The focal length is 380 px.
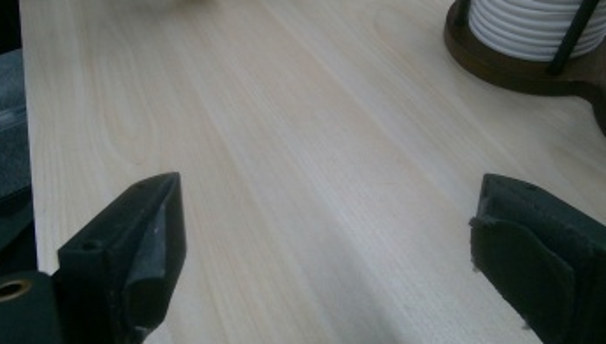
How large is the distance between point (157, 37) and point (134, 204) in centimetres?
25.5

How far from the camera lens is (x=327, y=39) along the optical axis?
27.0 cm

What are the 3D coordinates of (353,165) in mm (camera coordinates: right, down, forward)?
(27, -3, 201)

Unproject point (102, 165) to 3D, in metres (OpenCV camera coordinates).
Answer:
(-0.117, -0.004, 0.219)

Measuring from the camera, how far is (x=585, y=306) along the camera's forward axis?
6.5 centimetres

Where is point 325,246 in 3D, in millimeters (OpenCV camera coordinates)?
(10, 34, 176)

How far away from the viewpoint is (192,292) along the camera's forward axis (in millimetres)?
168

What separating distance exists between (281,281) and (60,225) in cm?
12.3

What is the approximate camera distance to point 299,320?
0.515ft

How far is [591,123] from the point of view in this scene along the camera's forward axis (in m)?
0.203

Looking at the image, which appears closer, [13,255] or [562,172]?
[562,172]

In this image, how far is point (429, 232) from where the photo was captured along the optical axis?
0.175 m

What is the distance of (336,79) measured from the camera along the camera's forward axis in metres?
0.243

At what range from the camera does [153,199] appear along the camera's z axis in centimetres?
8.0

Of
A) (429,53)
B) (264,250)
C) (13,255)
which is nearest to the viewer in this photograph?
(264,250)

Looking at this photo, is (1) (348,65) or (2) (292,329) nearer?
(2) (292,329)

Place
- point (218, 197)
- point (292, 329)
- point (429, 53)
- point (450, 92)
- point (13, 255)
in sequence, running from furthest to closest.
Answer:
point (13, 255)
point (429, 53)
point (450, 92)
point (218, 197)
point (292, 329)

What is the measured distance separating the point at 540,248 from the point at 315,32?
9.33 inches

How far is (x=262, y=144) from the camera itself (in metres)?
0.217

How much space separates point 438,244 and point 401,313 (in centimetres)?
3.6

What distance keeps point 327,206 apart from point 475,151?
0.082m

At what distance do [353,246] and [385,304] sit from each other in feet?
0.094

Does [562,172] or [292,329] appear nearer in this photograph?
[292,329]
